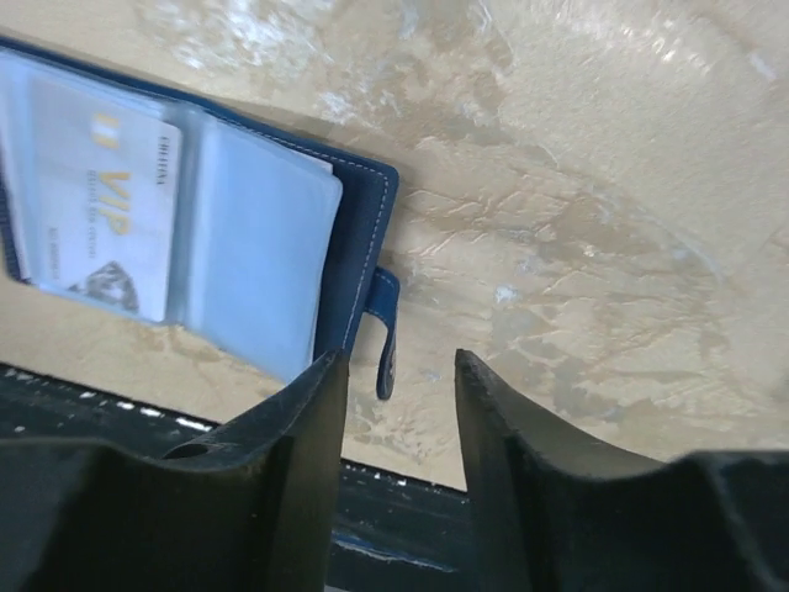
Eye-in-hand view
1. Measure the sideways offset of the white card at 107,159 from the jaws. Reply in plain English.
10.5cm left or so.
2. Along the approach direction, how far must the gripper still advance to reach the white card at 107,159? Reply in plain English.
That'd be 6.8cm.
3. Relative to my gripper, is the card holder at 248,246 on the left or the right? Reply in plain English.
Left, I think.
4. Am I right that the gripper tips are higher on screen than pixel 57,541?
Yes.
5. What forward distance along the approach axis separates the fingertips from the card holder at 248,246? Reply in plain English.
Approximately 4.8cm.
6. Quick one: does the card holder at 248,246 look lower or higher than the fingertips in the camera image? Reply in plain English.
In the camera image, the card holder at 248,246 appears higher than the fingertips.
